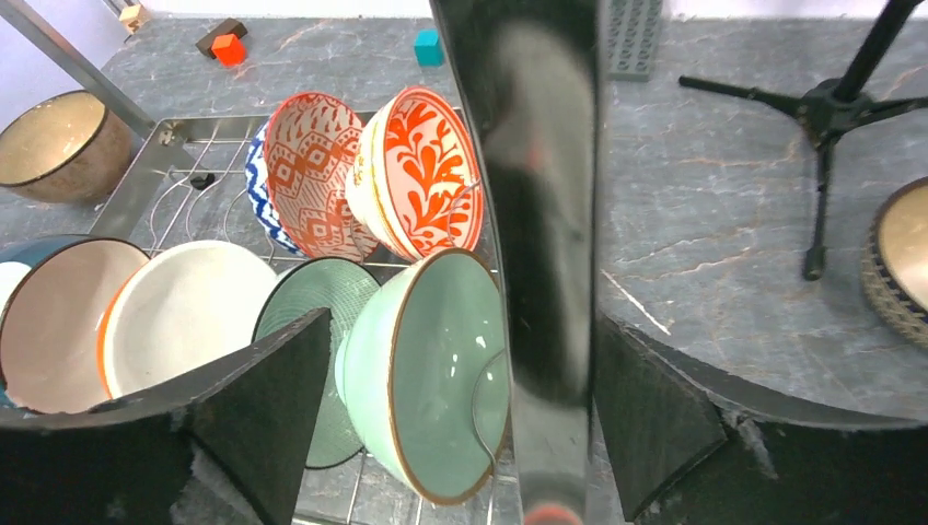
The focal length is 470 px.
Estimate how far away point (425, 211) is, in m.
0.30
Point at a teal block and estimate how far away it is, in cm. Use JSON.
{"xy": [430, 54], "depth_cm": 49.2}
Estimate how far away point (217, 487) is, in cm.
8.0
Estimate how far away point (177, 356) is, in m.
0.26
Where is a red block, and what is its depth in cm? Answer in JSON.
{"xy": [230, 51], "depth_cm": 57.2}
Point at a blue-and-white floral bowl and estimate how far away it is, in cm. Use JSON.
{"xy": [256, 166], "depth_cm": 27.7}
